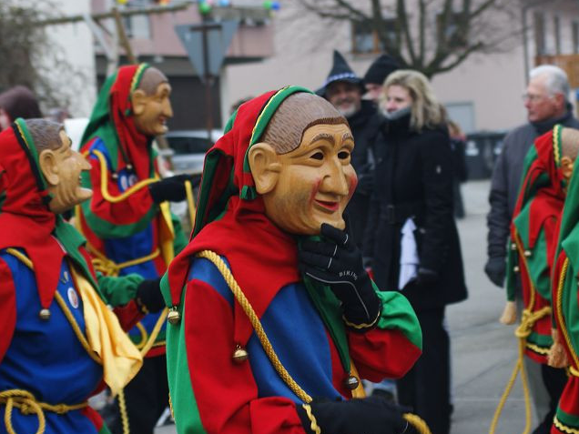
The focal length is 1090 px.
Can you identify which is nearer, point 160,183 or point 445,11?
point 160,183

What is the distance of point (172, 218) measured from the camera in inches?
233

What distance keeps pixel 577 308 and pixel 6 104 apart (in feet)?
13.1

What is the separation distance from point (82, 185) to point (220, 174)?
2981 millimetres

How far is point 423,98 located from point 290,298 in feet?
12.2

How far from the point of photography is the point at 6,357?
12.8ft

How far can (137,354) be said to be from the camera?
13.4ft

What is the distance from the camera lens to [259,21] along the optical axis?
29432 mm

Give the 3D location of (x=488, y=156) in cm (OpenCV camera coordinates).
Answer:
(555, -167, 3054)

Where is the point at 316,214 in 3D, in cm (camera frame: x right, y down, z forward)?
(7, -1, 278)

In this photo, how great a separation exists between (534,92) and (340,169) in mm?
3919

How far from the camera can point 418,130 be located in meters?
6.27

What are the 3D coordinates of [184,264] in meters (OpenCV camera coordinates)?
(-0.27, 0.12, 2.80)

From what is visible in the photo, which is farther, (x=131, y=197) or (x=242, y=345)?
(x=131, y=197)

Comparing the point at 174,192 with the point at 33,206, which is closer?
the point at 33,206

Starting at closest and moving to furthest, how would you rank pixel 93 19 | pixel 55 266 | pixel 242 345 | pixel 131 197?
pixel 242 345, pixel 55 266, pixel 131 197, pixel 93 19

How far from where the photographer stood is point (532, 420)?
21.9 ft

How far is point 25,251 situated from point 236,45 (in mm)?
27190

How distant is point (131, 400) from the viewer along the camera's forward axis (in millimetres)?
5369

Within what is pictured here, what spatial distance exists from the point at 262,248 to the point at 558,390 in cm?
286

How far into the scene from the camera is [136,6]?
27195 millimetres

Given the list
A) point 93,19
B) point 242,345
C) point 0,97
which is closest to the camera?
point 242,345

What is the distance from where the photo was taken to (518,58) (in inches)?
1493
